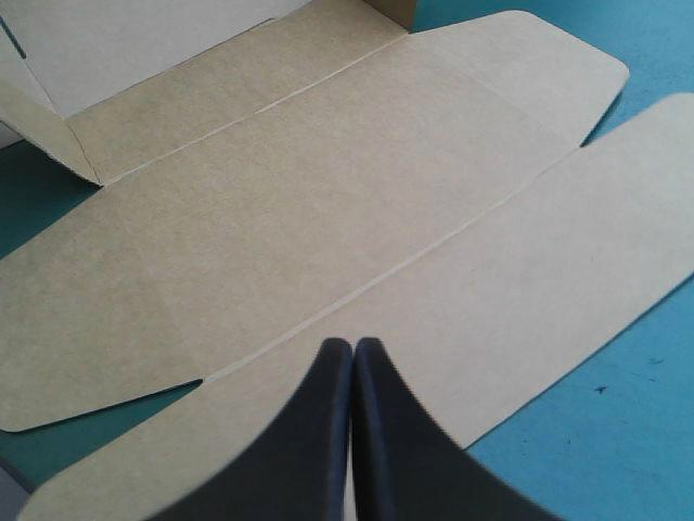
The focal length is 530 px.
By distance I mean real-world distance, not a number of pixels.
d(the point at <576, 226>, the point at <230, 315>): 21.2 centimeters.
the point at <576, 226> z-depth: 32.7 centimeters.
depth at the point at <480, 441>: 25.0 centimeters.
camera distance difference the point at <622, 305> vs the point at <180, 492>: 4.6 centimeters.
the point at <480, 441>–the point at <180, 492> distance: 13.9 centimeters.
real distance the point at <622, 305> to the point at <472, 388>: 9.7 centimeters.
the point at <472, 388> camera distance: 26.6 centimeters.
